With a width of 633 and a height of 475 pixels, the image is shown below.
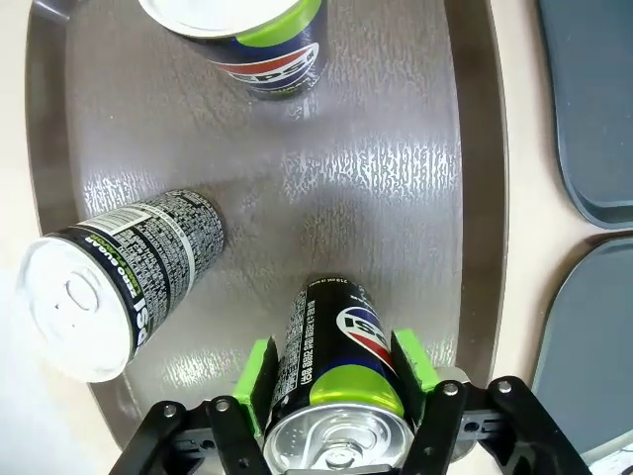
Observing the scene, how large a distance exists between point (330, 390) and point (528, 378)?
0.227 meters

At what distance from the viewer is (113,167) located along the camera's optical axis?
19.3 cm

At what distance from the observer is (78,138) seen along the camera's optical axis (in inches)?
7.35

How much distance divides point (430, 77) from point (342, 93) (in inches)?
2.02

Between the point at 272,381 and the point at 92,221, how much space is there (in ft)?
0.287

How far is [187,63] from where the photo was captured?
0.175 metres

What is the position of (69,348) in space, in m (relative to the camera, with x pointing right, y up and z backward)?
(-0.087, -0.032, -0.098)

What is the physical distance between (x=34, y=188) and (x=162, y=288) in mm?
149

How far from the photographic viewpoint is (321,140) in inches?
7.47

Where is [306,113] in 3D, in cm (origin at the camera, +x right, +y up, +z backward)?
(-1.0, 7.8, -18.5)

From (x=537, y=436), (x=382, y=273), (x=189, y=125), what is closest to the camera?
(x=537, y=436)

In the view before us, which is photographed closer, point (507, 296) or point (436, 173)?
point (436, 173)

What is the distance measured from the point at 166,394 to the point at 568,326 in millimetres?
316

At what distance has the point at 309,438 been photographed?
9.9 cm

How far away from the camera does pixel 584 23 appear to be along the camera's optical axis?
16.1cm

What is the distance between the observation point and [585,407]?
0.258 meters

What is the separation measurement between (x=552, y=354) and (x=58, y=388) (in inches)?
16.97

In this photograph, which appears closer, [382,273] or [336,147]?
[336,147]

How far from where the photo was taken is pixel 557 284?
221mm

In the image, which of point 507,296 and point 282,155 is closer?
point 282,155

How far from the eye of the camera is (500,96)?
6.35 inches

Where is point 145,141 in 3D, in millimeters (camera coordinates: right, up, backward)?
(-106, 69, -189)

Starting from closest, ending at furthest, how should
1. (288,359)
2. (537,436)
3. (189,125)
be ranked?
1. (537,436)
2. (288,359)
3. (189,125)
